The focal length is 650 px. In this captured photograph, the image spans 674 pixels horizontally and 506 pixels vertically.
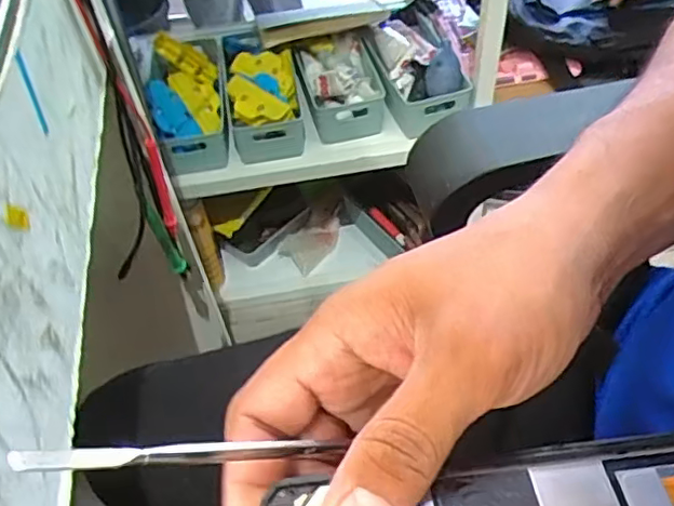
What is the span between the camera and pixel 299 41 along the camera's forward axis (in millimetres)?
940

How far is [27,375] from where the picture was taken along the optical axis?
26.4 cm

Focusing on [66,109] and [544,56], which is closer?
[66,109]

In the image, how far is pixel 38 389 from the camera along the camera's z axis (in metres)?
0.272

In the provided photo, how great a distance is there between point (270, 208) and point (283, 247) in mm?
84

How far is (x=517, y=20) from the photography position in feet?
3.199

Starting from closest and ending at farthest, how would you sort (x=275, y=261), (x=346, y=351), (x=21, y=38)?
(x=346, y=351)
(x=21, y=38)
(x=275, y=261)

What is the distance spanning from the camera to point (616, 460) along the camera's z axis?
0.678 feet

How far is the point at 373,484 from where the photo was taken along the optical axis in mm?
174

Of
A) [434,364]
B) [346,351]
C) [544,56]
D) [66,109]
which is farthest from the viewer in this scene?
[544,56]

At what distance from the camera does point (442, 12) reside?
3.455 feet

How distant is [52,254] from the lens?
313 mm

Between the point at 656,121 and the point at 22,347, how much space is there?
0.873 ft

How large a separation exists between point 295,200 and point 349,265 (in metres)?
0.152

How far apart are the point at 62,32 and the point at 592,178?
320 mm

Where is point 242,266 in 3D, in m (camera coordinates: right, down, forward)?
(-0.170, 0.024, 1.163)

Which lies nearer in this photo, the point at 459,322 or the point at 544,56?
the point at 459,322

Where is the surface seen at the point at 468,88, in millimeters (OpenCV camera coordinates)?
(186, -233, 917)

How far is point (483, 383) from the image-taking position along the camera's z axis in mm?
176

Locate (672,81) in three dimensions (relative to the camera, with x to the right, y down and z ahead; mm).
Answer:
(137, -70, 264)

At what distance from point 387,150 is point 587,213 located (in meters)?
0.737

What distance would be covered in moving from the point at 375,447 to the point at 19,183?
209 millimetres

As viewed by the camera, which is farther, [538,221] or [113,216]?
[113,216]
